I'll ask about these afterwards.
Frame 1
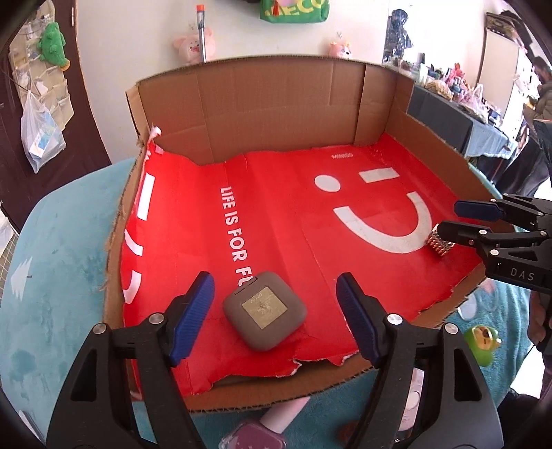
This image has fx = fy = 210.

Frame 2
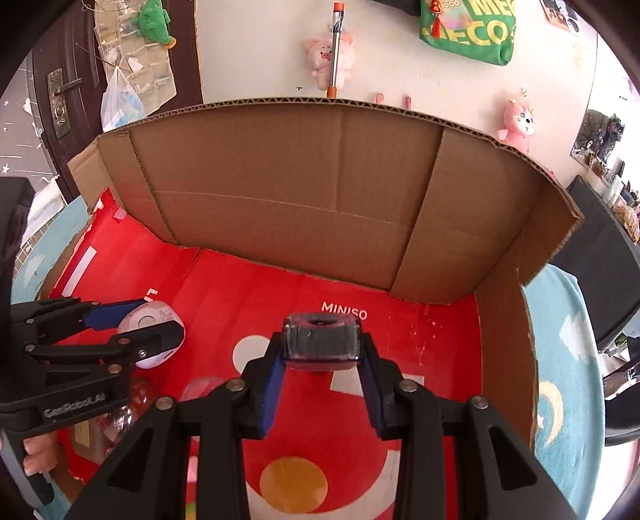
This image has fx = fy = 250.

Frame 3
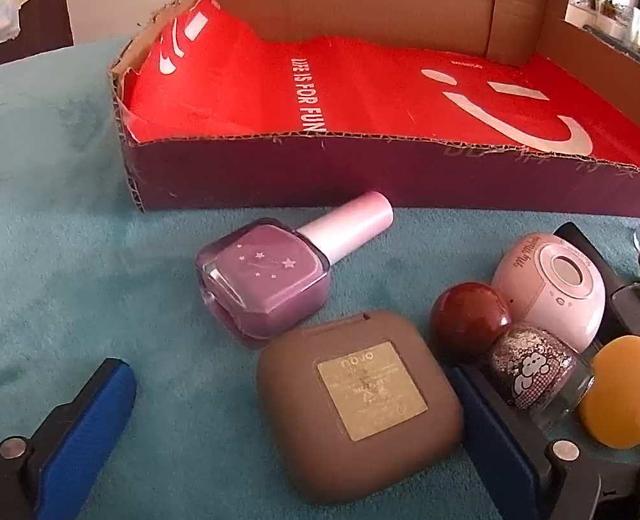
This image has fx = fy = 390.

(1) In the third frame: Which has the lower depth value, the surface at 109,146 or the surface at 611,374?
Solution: surface at 611,374
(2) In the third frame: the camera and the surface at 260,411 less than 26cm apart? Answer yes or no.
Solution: Yes
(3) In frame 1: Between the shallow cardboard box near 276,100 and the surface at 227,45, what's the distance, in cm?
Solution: 92.4
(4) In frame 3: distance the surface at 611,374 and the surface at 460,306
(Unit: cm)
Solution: 5.9
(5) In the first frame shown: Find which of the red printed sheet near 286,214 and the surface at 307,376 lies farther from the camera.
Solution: red printed sheet near 286,214
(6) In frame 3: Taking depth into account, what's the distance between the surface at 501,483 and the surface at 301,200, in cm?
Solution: 12.7
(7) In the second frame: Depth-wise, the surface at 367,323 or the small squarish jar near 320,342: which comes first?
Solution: small squarish jar near 320,342
